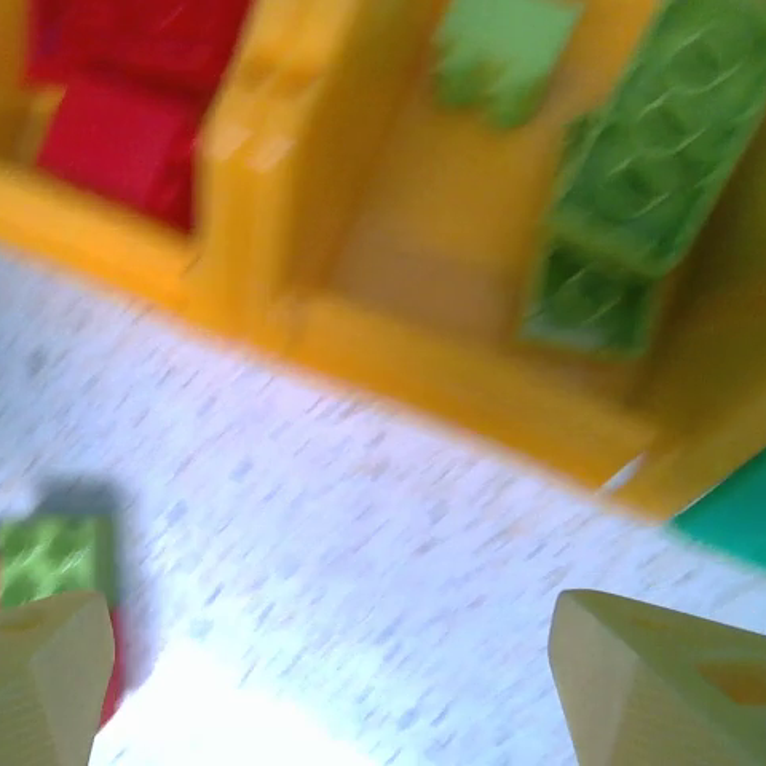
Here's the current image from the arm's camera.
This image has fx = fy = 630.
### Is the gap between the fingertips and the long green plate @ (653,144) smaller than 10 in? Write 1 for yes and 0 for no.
1

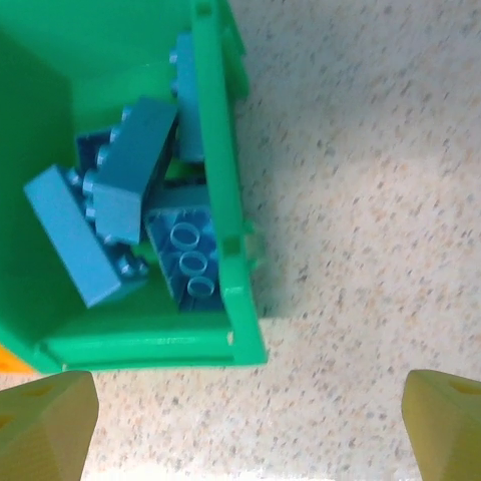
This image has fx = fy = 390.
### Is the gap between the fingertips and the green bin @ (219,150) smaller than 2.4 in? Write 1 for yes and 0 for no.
0

